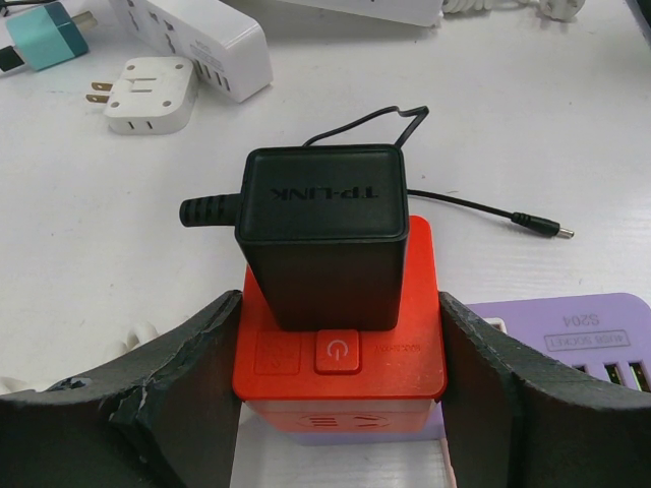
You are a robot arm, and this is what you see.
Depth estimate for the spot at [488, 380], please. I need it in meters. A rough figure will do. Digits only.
0.09
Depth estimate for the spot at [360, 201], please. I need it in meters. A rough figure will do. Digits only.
0.10
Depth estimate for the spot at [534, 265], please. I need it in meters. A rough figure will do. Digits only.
0.25
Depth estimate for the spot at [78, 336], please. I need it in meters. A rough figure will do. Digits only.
0.25
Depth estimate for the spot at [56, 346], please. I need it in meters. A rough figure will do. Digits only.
0.25
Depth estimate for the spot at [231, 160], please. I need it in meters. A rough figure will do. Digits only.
0.32
